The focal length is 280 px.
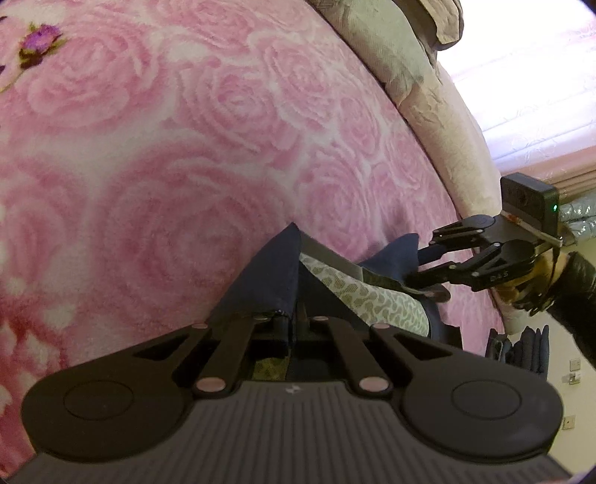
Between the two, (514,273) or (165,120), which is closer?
(165,120)

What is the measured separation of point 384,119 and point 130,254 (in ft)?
1.402

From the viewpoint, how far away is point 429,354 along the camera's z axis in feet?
0.234

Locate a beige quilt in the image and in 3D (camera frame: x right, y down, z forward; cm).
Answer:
(428, 93), at (26.5, -28.3, 44.1)

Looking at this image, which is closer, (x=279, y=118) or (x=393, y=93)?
(x=279, y=118)

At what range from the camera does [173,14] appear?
0.173 metres

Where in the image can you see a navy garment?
(268, 276)

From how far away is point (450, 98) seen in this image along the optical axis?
487mm

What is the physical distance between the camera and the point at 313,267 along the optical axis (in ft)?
0.613

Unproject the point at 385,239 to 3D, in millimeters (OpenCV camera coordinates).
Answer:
(110, 2, 318)

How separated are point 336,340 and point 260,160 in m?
0.159

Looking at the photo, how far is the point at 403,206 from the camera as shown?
0.379m

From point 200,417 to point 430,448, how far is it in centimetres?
4.8

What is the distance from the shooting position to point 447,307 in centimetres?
43.4

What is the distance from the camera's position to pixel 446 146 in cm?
49.4

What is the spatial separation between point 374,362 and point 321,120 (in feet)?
0.883

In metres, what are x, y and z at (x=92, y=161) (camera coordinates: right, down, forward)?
(-0.111, -0.043, 0.120)

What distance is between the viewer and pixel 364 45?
1.307ft

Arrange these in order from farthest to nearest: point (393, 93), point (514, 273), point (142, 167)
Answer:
1. point (393, 93)
2. point (514, 273)
3. point (142, 167)

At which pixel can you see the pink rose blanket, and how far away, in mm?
(149, 149), 146 mm
